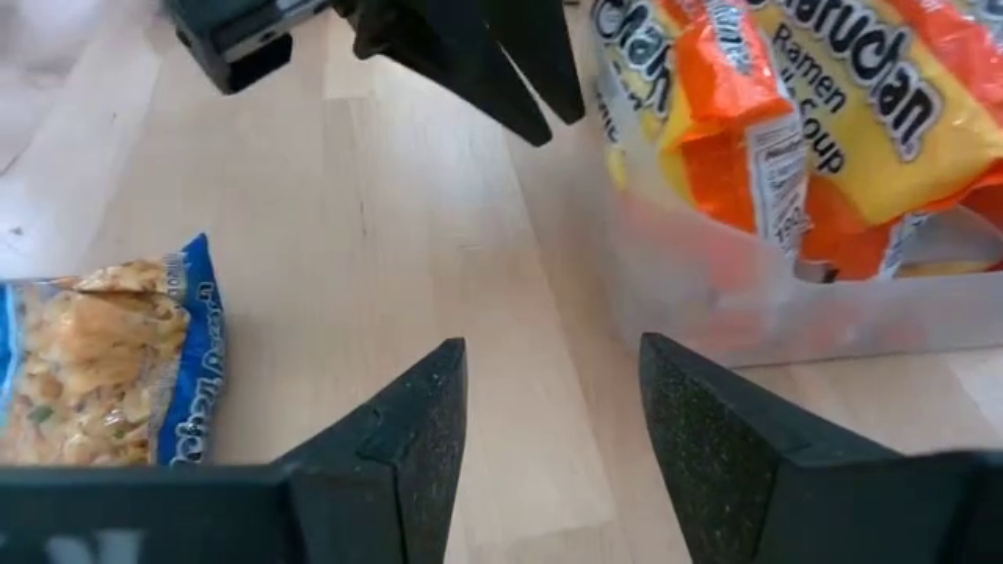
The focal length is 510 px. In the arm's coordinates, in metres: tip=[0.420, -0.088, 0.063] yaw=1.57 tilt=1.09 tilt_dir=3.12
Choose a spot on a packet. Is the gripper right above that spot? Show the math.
Packet: at (113, 353)
Where the gripper would land: (524, 485)
Offset right in the image ≈ -0.126 m
Offset up in the image ≈ 0.027 m
Image right, in the arm's axes = (cos(yaw), sin(yaw)) = (cos(1.57), sin(1.57)) = (0.001, 1.000)
Image up, in the arm's axes = (-sin(yaw), cos(yaw)) = (-1.000, 0.001)
Move = offset right * image right + offset up * image up = -0.126 * (0.001, 1.000) + 0.027 * (-1.000, 0.001) = (-0.027, -0.126) m
New position = tip + move = (0.420, -0.088) + (-0.027, -0.126) = (0.393, -0.214) m
Length of the move = sqrt((-0.027)^2 + (-0.126)^2) = 0.129 m
Lined up (within 0.02 m)? 0.129 >= 0.02, so no
